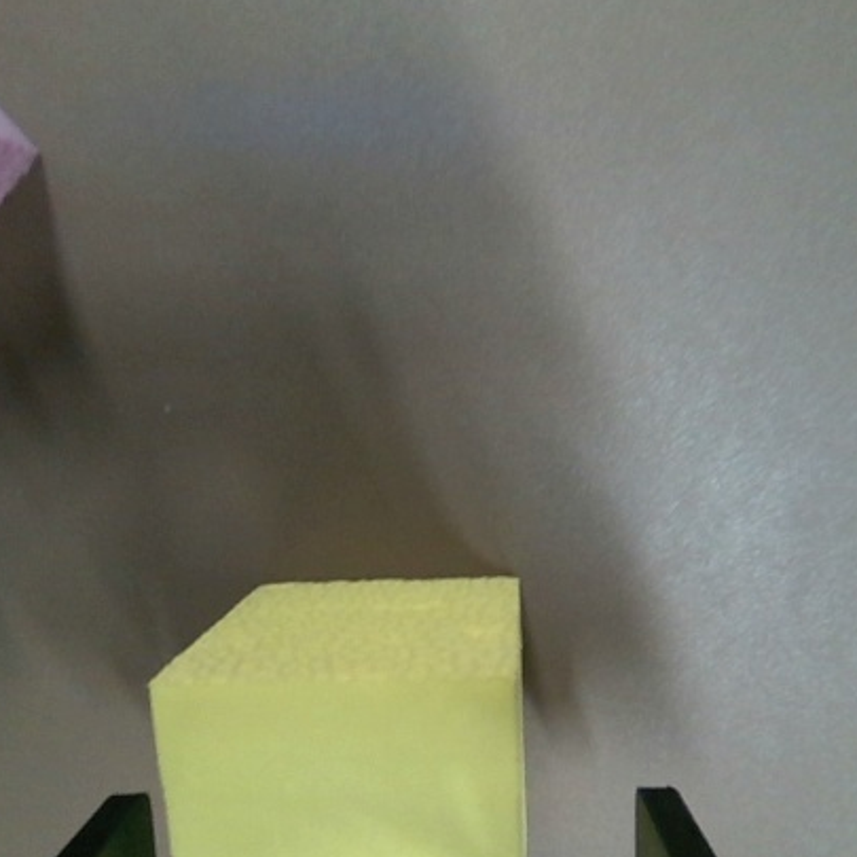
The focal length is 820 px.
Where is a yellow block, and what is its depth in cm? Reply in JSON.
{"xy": [341, 722], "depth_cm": 12.6}
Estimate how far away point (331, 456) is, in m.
0.179
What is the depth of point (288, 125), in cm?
16.7
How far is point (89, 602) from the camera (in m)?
0.190
